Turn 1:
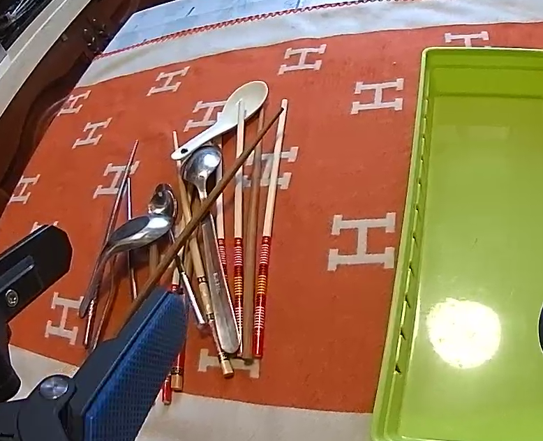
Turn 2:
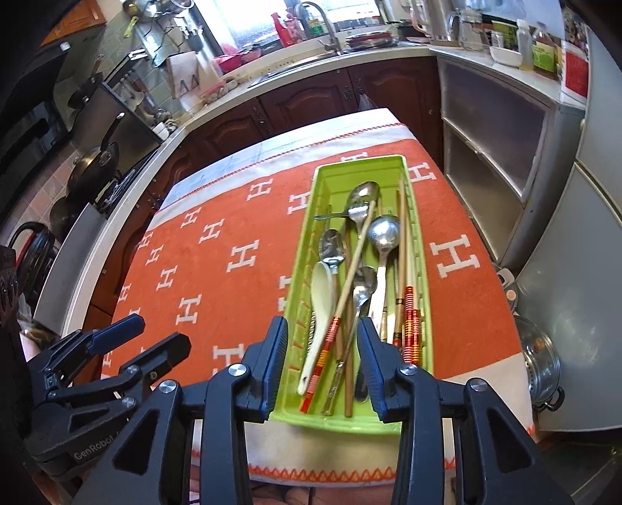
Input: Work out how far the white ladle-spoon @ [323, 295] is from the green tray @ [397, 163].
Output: 20.9 centimeters
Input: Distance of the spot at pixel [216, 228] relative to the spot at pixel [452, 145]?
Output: 107.1 centimeters
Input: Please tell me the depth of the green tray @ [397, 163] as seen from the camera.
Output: 29.9 centimeters
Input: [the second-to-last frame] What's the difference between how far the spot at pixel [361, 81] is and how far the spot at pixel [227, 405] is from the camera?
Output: 12.0 centimeters
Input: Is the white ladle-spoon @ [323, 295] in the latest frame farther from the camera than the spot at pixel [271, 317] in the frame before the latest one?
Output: No
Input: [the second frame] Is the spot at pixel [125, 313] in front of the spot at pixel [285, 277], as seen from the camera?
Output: No
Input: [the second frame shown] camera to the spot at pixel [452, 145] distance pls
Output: 89.7 centimeters
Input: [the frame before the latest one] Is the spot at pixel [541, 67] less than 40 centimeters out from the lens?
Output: Yes
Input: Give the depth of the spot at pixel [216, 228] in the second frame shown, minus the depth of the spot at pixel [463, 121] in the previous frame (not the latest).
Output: 8.9 centimeters
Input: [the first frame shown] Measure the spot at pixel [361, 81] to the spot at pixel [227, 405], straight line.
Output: 29.8 centimeters
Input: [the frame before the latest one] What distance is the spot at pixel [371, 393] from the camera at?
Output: 23.3 centimeters
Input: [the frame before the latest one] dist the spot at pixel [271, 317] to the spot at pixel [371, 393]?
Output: 8.3 centimeters
